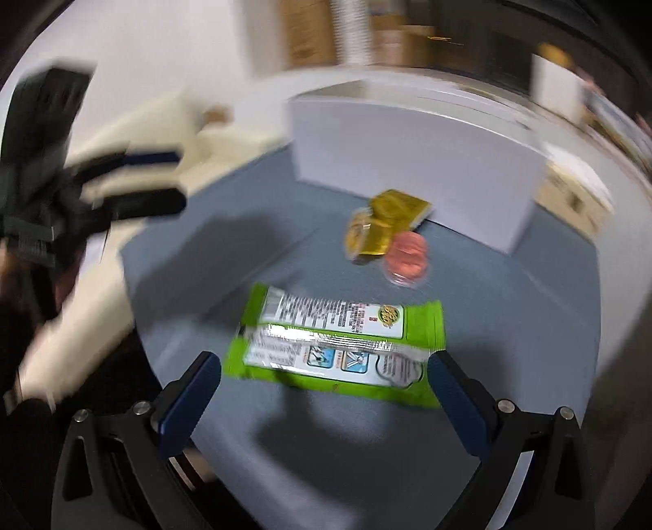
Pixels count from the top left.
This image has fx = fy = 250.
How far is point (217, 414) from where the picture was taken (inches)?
5.9
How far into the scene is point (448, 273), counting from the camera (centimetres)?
20.6
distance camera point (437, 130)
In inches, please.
6.7
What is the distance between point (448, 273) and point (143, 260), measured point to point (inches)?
13.8
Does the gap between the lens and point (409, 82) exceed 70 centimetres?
nope
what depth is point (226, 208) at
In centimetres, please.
30.5
